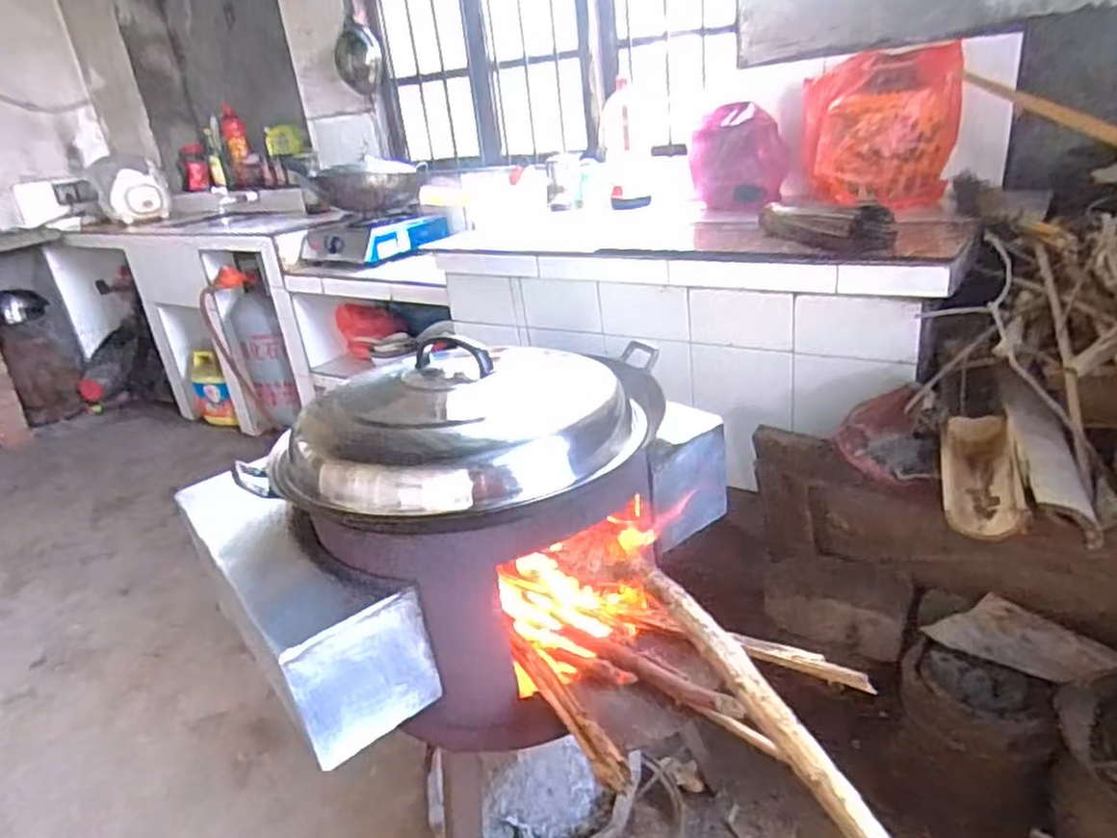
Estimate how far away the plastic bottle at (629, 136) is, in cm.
180.6
